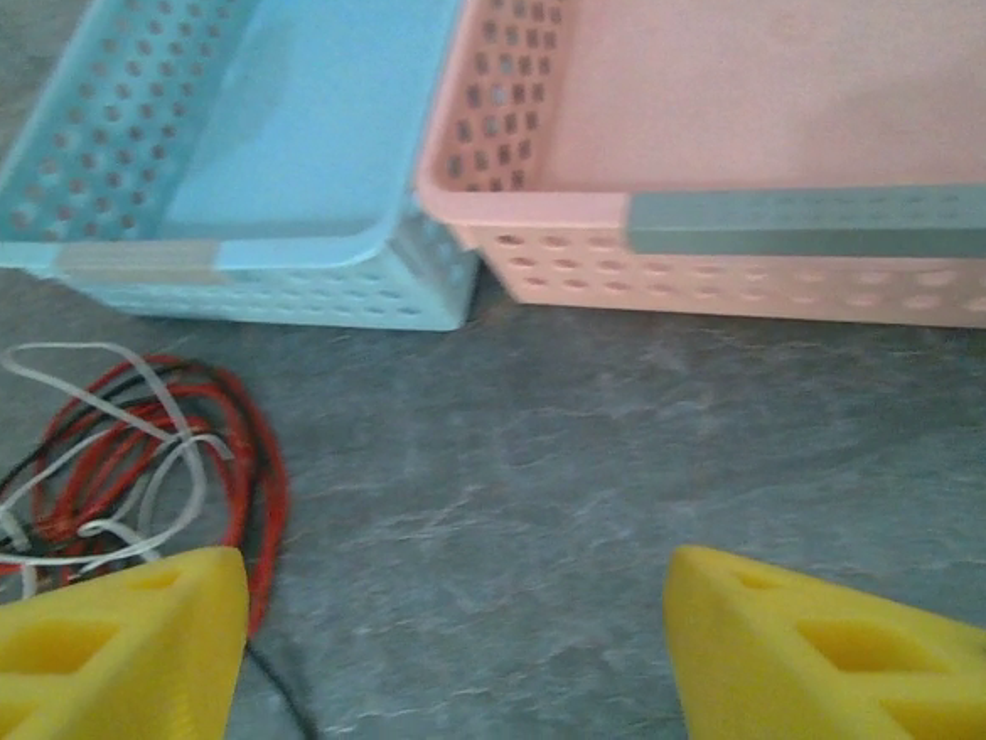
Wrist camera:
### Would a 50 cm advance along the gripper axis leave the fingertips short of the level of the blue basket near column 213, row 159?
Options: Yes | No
No

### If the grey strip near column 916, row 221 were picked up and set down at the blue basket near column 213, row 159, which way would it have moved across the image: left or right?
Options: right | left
left

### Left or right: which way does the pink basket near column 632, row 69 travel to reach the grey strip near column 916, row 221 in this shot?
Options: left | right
right

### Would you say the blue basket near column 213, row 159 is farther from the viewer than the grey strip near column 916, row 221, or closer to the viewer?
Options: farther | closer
farther

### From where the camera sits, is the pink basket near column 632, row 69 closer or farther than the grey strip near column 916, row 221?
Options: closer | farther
farther

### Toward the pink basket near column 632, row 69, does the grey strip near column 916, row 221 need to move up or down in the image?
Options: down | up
up

